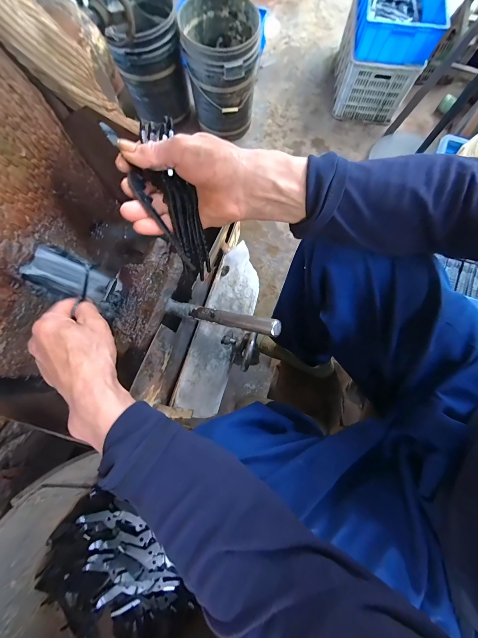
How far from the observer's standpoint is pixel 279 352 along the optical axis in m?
0.705

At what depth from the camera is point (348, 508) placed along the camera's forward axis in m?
0.266

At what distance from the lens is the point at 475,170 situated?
0.721 ft

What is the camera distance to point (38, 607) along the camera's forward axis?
42.2 centimetres

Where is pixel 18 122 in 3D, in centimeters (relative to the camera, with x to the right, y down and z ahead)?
(-30.1, -26.8, 35.5)

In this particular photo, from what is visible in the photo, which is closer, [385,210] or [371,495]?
[385,210]

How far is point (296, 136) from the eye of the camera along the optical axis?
5.112 ft

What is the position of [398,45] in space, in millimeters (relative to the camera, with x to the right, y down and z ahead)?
(761, -1296, 1198)

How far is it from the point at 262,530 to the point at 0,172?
0.503 metres

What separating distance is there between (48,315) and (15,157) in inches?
10.49

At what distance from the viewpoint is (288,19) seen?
1.751 m

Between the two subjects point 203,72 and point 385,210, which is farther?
point 203,72

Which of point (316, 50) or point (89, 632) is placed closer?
point (89, 632)

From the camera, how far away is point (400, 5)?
4.429ft

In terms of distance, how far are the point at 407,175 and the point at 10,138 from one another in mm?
488

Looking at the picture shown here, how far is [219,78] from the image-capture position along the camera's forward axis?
1173 mm

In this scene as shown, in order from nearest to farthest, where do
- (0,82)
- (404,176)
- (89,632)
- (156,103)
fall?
(404,176) → (0,82) → (89,632) → (156,103)

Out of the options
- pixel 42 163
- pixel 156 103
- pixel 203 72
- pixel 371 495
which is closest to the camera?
pixel 371 495

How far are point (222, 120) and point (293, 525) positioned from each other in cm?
173.8

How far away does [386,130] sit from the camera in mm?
1478

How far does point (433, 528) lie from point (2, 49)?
0.767m

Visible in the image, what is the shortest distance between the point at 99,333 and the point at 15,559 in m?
0.446

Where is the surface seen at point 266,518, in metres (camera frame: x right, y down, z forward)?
(0.022, 0.158, 0.190)
